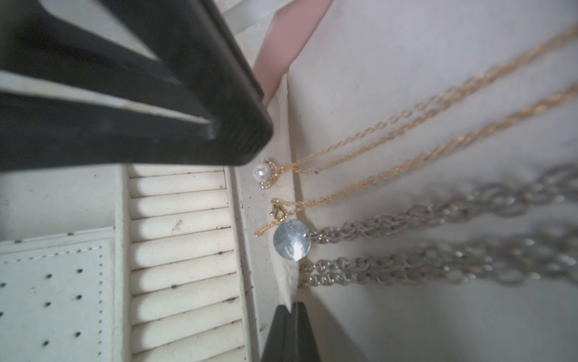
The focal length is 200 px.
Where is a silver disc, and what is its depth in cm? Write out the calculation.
Location: (291, 239)
Edge pixels: (275, 230), (309, 249)
Apparent size = √((309 − 275)² + (249 − 230)²) = 39 px
Physical size ≈ 1.9 cm
Depth = focal length × physical size ÷ apparent size = 200 × 1.9 ÷ 39 = 9.7 cm
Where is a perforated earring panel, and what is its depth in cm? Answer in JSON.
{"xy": [53, 297], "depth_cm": 15.5}
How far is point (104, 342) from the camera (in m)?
0.15
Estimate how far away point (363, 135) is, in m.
0.08
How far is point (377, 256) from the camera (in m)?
0.08
